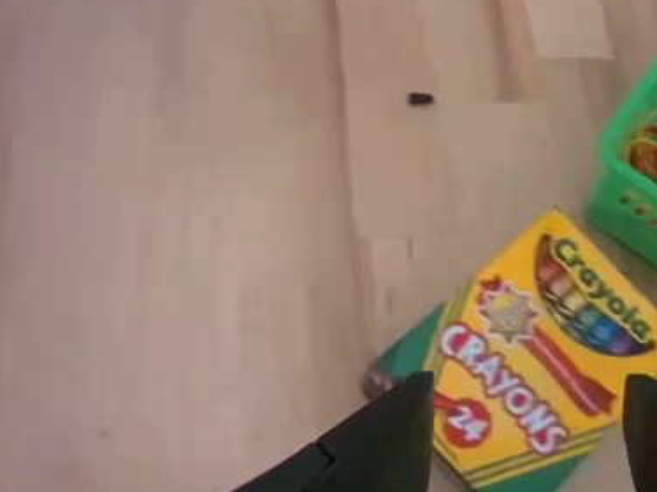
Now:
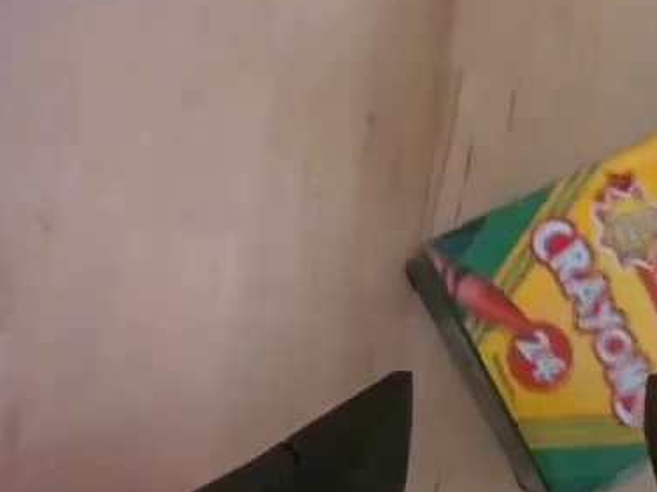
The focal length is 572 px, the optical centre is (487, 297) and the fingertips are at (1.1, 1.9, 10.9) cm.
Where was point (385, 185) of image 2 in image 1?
[332, 333]
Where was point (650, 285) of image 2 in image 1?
[534, 349]
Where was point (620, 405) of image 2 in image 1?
[535, 441]
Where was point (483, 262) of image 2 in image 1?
[410, 369]
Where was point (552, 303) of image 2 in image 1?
[465, 383]
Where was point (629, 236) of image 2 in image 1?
[509, 320]
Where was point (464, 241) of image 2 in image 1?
[391, 359]
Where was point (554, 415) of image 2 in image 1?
[488, 462]
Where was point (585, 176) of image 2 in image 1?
[466, 289]
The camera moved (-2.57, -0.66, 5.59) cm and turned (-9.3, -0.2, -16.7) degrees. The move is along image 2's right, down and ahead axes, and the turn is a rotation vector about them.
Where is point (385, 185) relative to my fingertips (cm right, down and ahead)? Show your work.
Same point in image 1: (332, 333)
Lens distortion: small
Without the rotation = (332, 333) rotated by (9.3, 0.2, 16.7) degrees = (342, 195)
Parallax in x = 342 - 385 = -43 px
Pixels from centre = 342 - 487 = -145 px
Depth = (focal length * move right - pixels from centre * move ahead) / parallax = (572 * (-2.57) - (-145) * 5.59) / (-43) = (-1470.04 - (-810.55)) / (-43) = -659.49 / (-43) = 15.3 cm
Right of the camera = (x - centre x) * depth / focal length = (385 - 487) * 15.3 / 572 = -2.7 cm
Down from the camera = (y - centre y) * depth / focal length = (185 - 297) * 15.3 / 572 = -3.0 cm
From the fingertips = (right, down, depth) - fingertips = (-2.7, -3.0, 15.3) - (1.1, 1.9, 10.9) = (-3.8, -4.9, 4.4) cm
Would closing now pinch that exact spot? no
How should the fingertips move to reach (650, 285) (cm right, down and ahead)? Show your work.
Same point in image 1: (534, 349)
Lens distortion: small
Without the rotation = (534, 349) rotated by (9.3, 0.2, 16.7) degrees = (532, 269)
Parallax in x = 532 - 650 = -118 px
Pixels from centre = 532 - 487 = 45 px
Depth = (focal length * move right - pixels from centre * move ahead) / parallax = (572 * (-2.57) - 45 * 5.59) / (-118) = (-1470.04 - 251.55) / (-118) = -1721.59 / (-118) = 14.6 cm
Right of the camera = (x - centre x) * depth / focal length = (650 - 487) * 14.6 / 572 = 4.2 cm
Down from the camera = (y - centre y) * depth / focal length = (285 - 297) * 14.6 / 572 = -0.3 cm
From the fingertips = (right, down, depth) - fingertips = (4.2, -0.3, 14.6) - (1.1, 1.9, 10.9) = (3.1, -2.2, 3.7) cm
Would closing now pinch that exact spot? no
